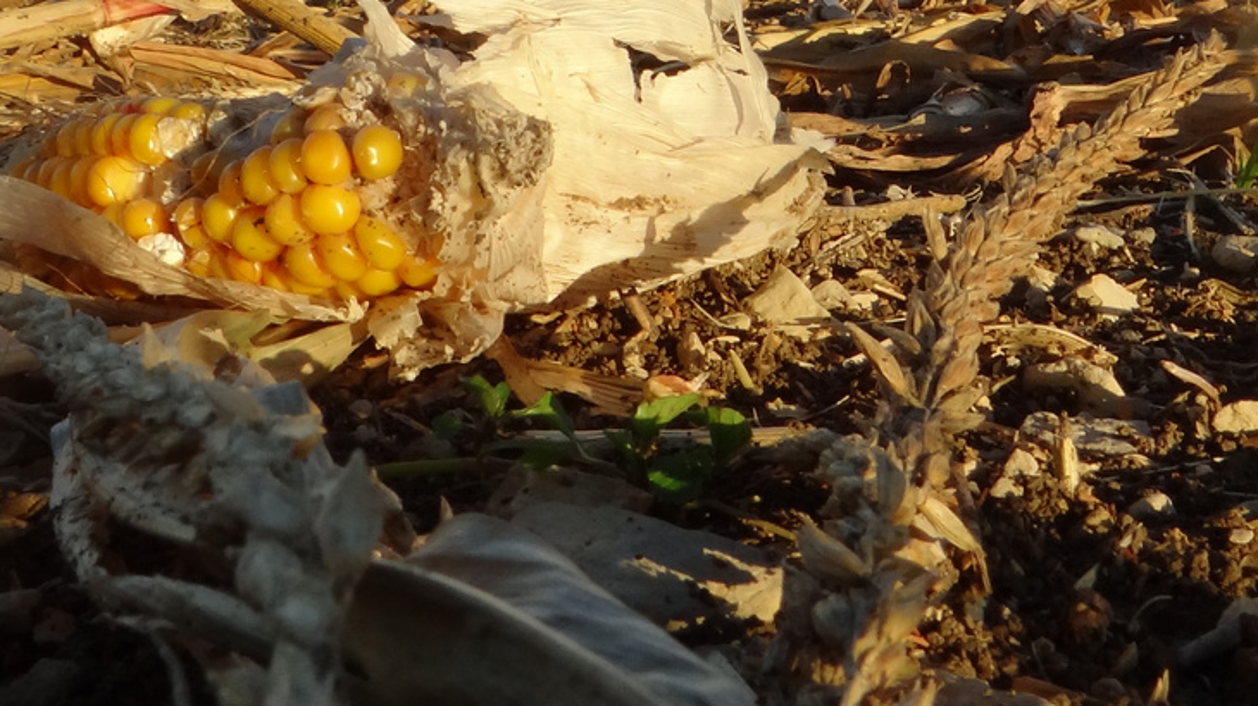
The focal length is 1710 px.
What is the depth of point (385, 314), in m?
0.361
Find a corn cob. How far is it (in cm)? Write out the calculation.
Pixel: (243, 193)
Opposite edges: (35, 148), (428, 257)
Size in pixels = √((428 - 35)² + (257 - 148)²) = 408 px
True size ≈ 8.7 cm
Distance = focal length × true size / size in pixels = 1710 × 8.7 / 408 = 36.5 cm
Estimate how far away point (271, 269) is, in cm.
36.7
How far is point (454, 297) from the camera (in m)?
0.362
